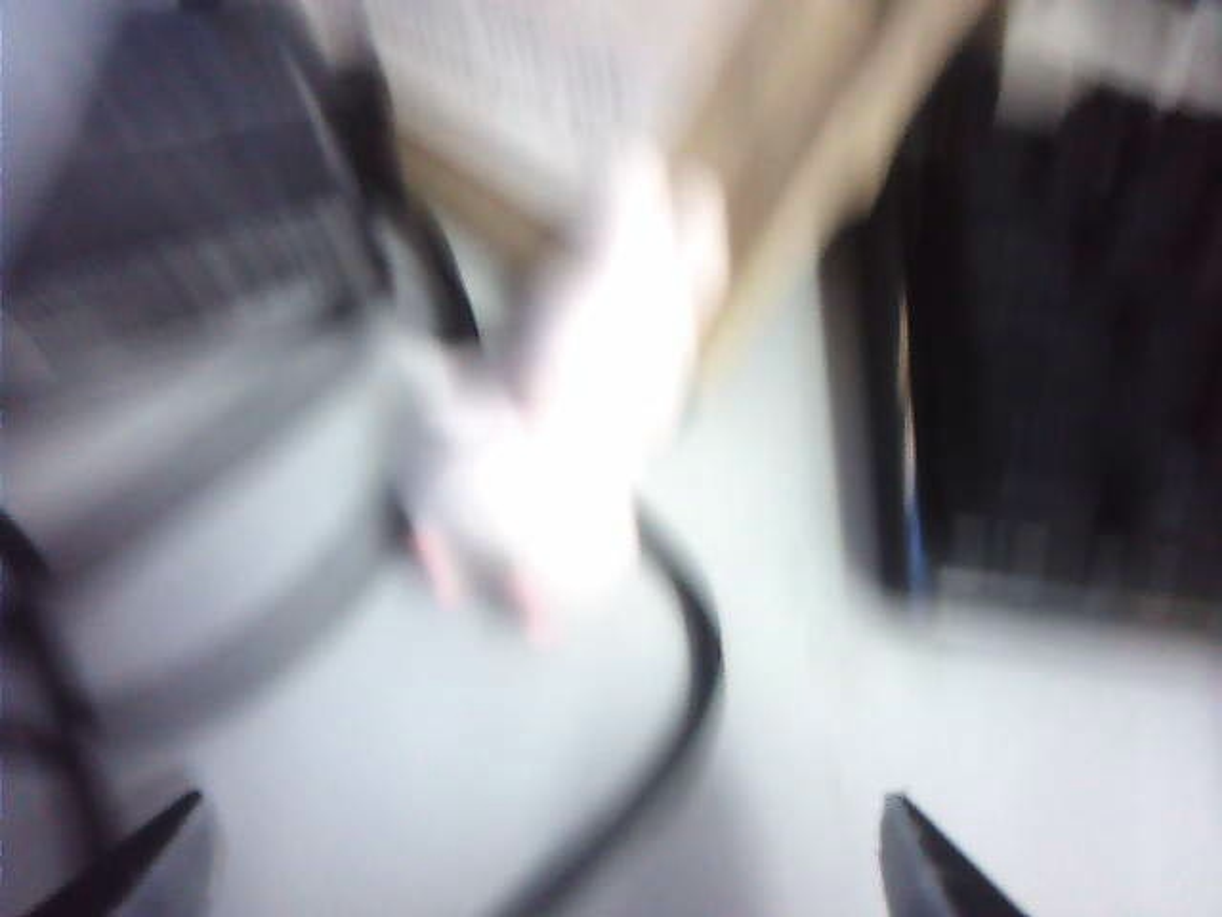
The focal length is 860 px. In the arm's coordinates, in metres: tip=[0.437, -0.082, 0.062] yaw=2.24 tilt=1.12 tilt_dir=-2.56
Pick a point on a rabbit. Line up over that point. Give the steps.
Rabbit: at (573, 442)
Where the gripper would land: (518, 852)
Error right in the image ≈ 0.001 m
Error up in the image ≈ 0.054 m
Image right, in the arm's axes = (cos(yaw), sin(yaw)) = (cos(2.24), sin(2.24)) = (-0.620, 0.784)
Image up, in the arm's axes = (-sin(yaw), cos(yaw)) = (-0.784, -0.620)
Move = error right * image right + error up * image up = 0.001 * (-0.620, 0.784) + 0.054 * (-0.784, -0.620) = (-0.043, -0.033) m
Target = tip + move = (0.437, -0.082) + (-0.043, -0.033) = (0.394, -0.115) m
Distance to move = sqrt((-0.043)^2 + (-0.033)^2) = 0.054 m
Lined up already (within 0.02 m)? 0.054 >= 0.02, so no
